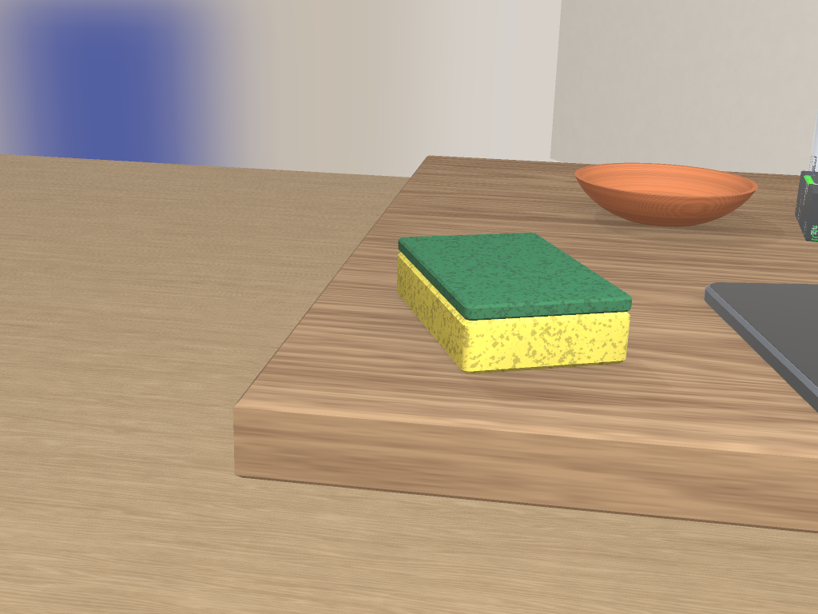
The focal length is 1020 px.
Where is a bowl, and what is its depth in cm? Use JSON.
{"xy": [665, 184], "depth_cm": 68.8}
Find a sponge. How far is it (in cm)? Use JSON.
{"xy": [512, 302], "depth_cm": 38.0}
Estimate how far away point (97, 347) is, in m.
2.72
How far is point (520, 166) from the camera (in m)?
0.81
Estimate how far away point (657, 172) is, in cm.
69.3
